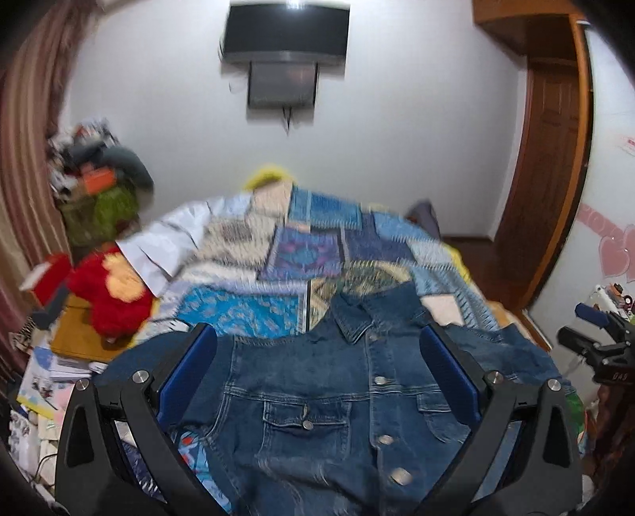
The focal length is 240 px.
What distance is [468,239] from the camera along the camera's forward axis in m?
2.111

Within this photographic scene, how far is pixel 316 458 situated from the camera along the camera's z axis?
24.0 centimetres

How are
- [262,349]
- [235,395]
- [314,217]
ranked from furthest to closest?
[314,217]
[262,349]
[235,395]

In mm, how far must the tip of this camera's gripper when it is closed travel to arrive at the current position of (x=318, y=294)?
396

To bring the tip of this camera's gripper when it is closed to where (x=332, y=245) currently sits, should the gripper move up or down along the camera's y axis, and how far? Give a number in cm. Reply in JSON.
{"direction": "up", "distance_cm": 6.7}

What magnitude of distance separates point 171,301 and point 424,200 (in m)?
1.886

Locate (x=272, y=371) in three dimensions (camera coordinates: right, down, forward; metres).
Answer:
(-0.073, 0.191, 0.366)

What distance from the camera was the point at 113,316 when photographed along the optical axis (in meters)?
0.384

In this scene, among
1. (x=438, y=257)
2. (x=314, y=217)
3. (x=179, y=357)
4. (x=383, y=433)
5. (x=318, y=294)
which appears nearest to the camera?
(x=179, y=357)

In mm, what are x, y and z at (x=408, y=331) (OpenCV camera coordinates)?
(172, 142, 424)

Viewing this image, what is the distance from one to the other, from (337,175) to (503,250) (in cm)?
180.3

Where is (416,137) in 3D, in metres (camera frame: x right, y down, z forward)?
(0.721, -0.862, 1.528)

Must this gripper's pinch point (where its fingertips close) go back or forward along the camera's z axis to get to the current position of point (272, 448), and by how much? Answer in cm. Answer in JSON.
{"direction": "forward", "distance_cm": 12.4}

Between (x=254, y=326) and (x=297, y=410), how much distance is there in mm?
213

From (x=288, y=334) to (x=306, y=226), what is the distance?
41.8cm

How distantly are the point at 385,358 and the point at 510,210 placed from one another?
2.333 m

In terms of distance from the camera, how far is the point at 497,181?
1.813m

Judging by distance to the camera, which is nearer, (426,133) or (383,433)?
(383,433)

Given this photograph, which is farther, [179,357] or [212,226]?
[212,226]

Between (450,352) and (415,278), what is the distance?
1.615 feet

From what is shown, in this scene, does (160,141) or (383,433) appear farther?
(160,141)

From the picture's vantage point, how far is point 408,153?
1.587m

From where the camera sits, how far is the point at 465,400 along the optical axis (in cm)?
6.6

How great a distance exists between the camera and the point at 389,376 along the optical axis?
1.127 ft

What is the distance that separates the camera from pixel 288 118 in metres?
1.355

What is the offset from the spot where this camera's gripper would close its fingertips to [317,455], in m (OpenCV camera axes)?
(0.001, 0.230, 0.114)

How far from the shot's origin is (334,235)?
781mm
